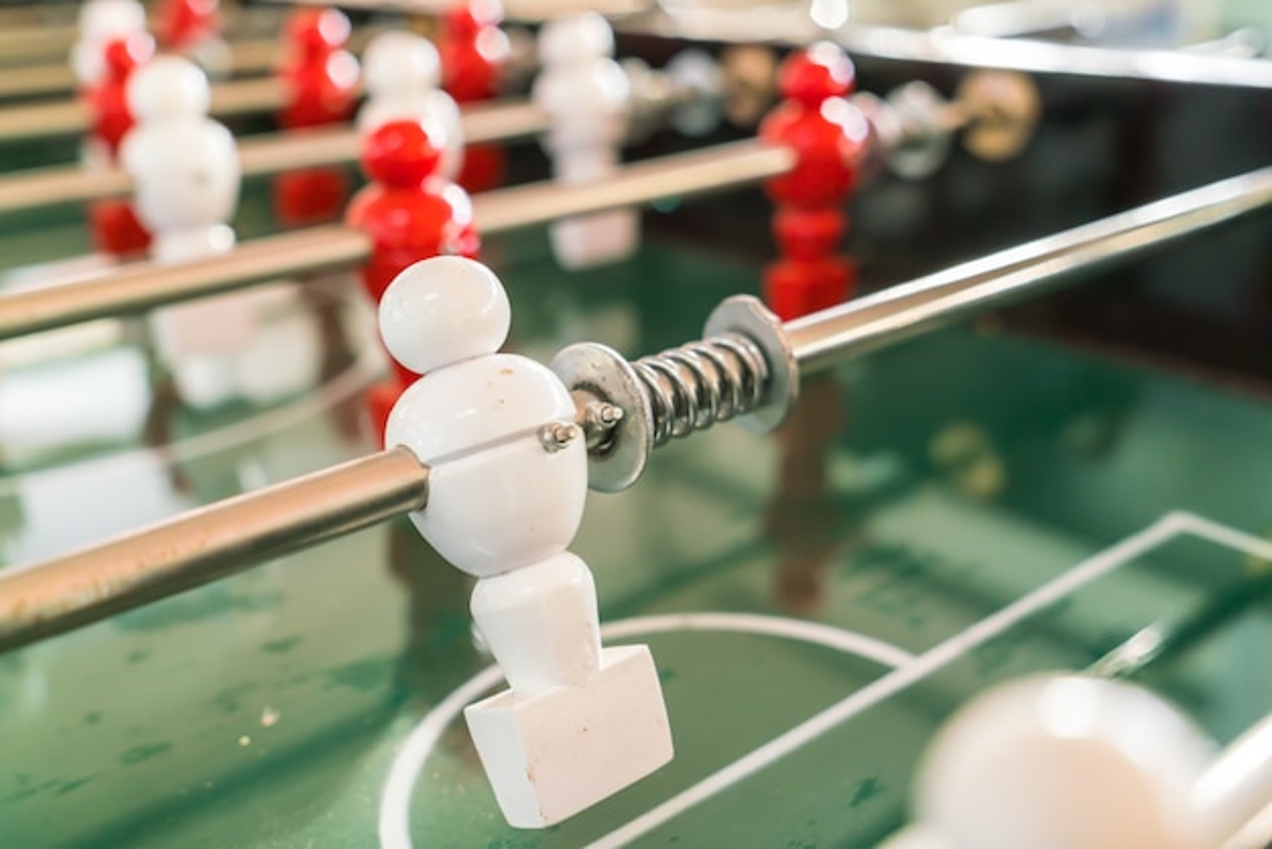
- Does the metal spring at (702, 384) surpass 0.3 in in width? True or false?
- True
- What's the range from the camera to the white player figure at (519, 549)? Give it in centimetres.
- Around 43.6 cm
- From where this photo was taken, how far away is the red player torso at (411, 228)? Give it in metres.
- Around 0.580 m
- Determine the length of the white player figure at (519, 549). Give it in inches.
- Around 4.6 in
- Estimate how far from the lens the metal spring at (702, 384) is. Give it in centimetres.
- Around 47.2 cm
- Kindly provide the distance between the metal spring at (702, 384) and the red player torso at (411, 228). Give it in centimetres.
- Around 14.1 cm
